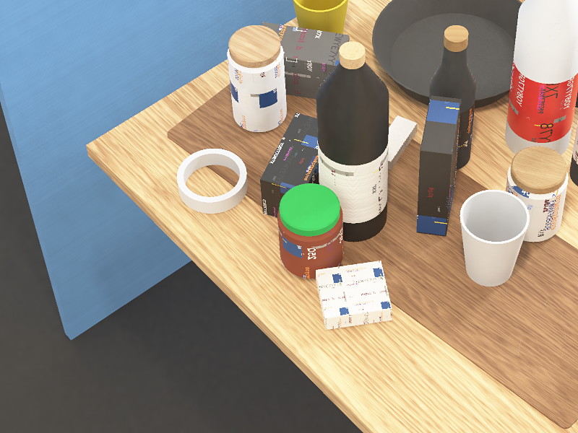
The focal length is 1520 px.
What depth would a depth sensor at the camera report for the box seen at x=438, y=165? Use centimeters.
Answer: 187
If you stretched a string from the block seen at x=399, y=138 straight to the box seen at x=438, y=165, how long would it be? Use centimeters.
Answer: 20
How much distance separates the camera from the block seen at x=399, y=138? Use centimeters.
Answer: 206
